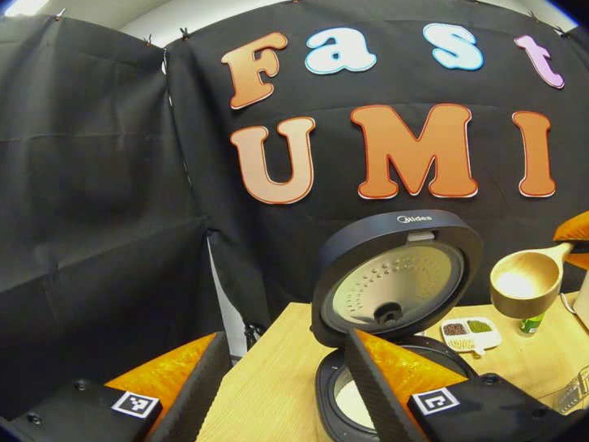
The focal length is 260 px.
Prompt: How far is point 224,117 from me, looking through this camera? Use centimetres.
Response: 92.7 centimetres

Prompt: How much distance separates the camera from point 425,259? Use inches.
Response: 11.1 inches

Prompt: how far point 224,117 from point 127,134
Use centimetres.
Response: 38.7 centimetres

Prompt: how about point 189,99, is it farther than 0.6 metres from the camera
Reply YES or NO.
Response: YES

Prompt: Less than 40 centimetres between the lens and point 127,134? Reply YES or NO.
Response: NO

